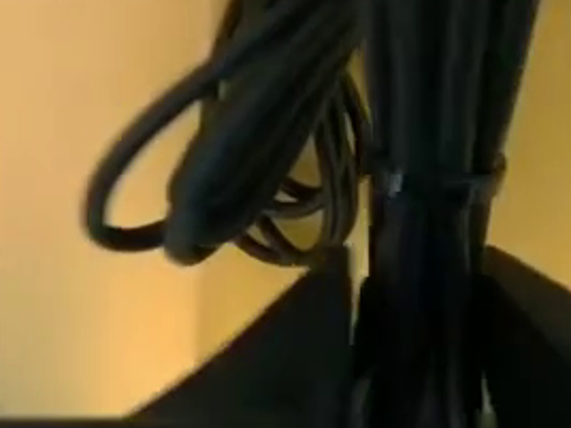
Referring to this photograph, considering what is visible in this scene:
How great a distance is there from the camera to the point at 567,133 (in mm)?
128

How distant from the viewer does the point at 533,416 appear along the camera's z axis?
0.080m

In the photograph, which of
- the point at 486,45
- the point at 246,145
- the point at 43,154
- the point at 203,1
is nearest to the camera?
the point at 486,45

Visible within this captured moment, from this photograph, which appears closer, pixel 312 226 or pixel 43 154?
pixel 312 226

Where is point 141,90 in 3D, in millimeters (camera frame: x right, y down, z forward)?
(-31, -27, 155)

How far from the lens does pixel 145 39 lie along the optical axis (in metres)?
0.151

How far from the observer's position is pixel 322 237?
0.459 feet

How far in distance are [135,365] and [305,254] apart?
0.060m

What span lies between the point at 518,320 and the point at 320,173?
0.058 meters

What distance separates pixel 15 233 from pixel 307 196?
0.266ft

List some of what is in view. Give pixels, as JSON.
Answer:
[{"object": "bundled black USB-C cable", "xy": [422, 20]}]

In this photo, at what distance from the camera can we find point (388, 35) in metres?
0.082

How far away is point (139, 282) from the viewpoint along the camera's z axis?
0.171m

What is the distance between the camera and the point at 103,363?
18.2 centimetres

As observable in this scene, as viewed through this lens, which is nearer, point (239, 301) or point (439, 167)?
point (439, 167)

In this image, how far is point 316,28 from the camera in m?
0.105

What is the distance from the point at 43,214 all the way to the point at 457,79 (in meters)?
0.122

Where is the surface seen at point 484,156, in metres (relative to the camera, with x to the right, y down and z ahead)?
(0.025, -0.007, 0.085)
